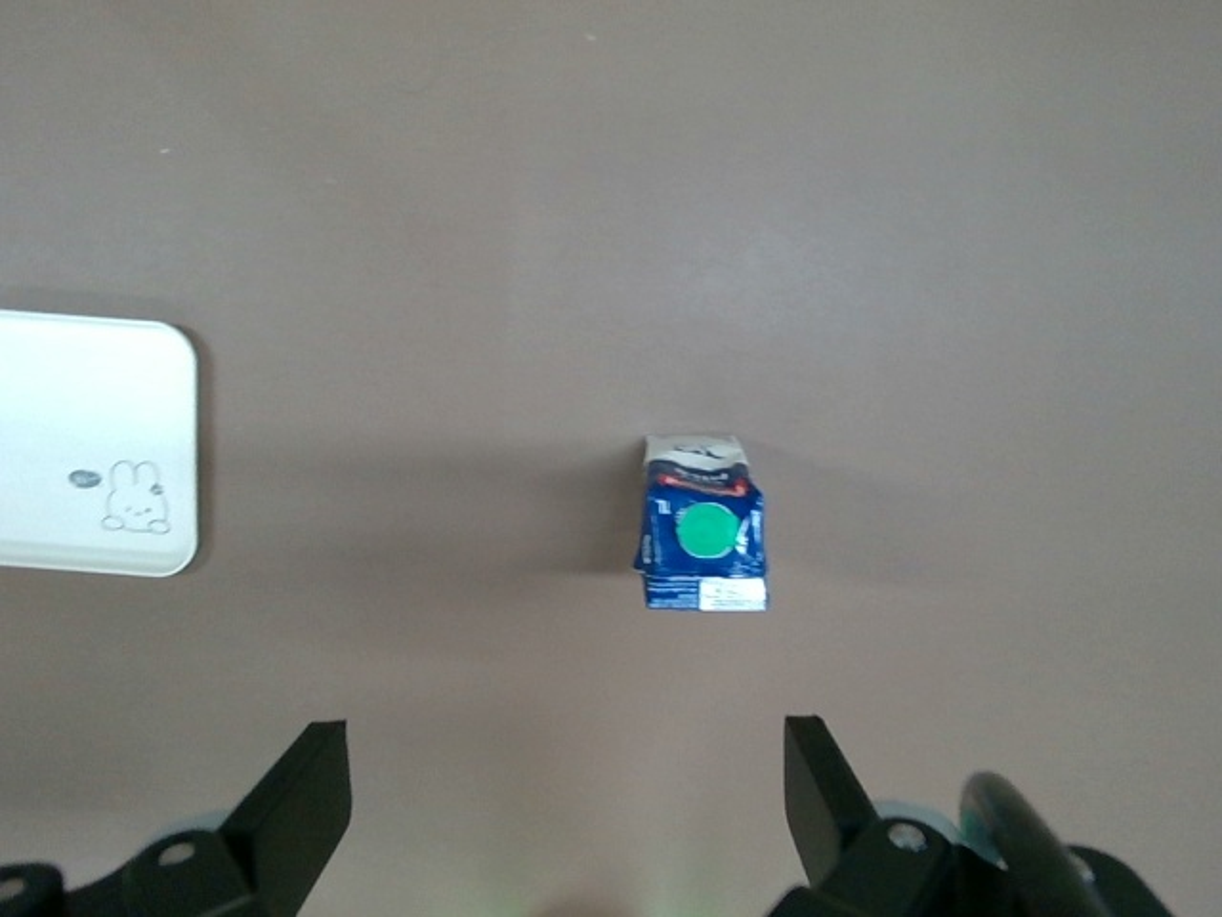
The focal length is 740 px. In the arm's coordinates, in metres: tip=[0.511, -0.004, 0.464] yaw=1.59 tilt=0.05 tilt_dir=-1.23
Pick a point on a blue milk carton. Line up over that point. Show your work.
Blue milk carton: at (701, 562)
Where the gripper would land: (625, 459)
Offset right in the image ≈ 0.049 m
Offset up in the image ≈ -0.035 m
Image right, in the arm's axes = (cos(yaw), sin(yaw)) = (cos(1.59), sin(1.59)) = (-0.019, 1.000)
Image up, in the arm's axes = (-sin(yaw), cos(yaw)) = (-1.000, -0.019)
Move = offset right · image right + offset up · image up = 0.049 · (-0.019, 1.000) + (-0.035) · (-1.000, -0.019) = (0.034, 0.050) m
Target = tip + move = (0.511, -0.004) + (0.034, 0.050) = (0.545, 0.046) m
Distance to move = √(0.034² + 0.050²) = 0.060 m
Lined up already (within 0.02 m)? 0.060 ≥ 0.02, so no
